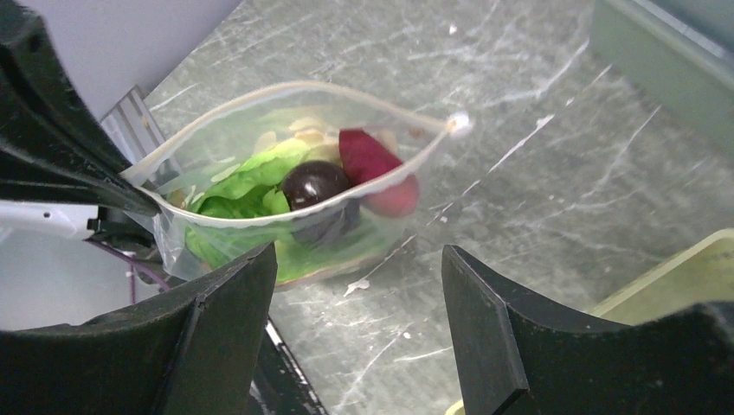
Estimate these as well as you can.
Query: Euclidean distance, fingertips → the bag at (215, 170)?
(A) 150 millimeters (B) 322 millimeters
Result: A
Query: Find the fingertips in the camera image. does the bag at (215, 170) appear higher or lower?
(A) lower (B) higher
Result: B
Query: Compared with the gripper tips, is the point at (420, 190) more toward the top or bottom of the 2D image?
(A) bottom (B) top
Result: B
